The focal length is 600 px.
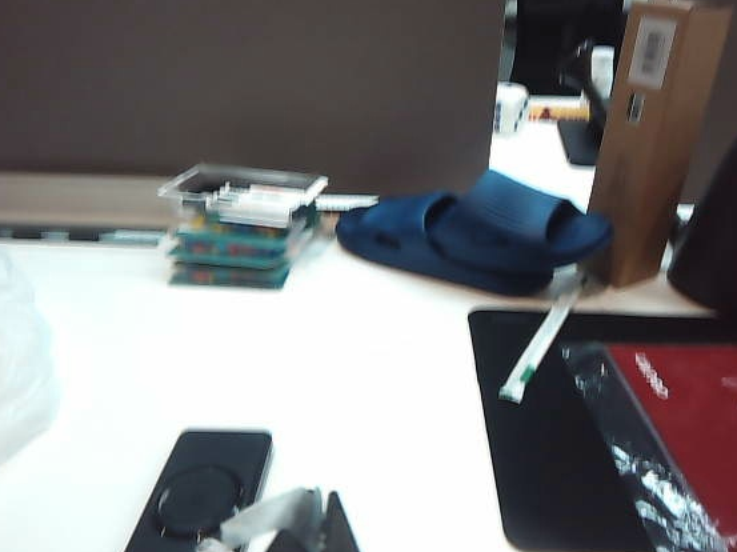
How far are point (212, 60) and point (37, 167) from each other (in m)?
0.307

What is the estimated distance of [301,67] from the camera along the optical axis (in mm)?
759

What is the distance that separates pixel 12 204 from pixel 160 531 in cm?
64.5

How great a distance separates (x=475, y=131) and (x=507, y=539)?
537mm

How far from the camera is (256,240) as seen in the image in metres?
0.678

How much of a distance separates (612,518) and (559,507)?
0.034 meters

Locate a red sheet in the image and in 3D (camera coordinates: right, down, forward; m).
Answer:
[716,430], at (0.267, 0.118, 0.465)

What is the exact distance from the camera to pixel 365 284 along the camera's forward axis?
0.677 meters

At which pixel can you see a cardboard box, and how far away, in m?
[661, 124], 0.580 m

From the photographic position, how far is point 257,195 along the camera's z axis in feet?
2.362

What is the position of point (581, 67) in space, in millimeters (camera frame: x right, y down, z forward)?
(248, -243, 703)

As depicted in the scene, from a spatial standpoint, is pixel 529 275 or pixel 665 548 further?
pixel 529 275

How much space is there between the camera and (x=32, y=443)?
0.467 m

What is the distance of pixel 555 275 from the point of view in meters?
0.691

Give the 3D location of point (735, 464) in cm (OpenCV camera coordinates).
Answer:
(26.3, 13.5, 43.4)

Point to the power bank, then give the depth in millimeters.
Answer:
(197, 506), 391 millimeters

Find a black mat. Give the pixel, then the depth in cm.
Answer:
(543, 443), 46.0 cm

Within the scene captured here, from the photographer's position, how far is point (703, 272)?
0.633 metres

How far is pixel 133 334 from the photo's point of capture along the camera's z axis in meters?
0.594

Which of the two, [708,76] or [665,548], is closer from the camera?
[665,548]

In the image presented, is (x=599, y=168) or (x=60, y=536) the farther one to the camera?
(x=599, y=168)
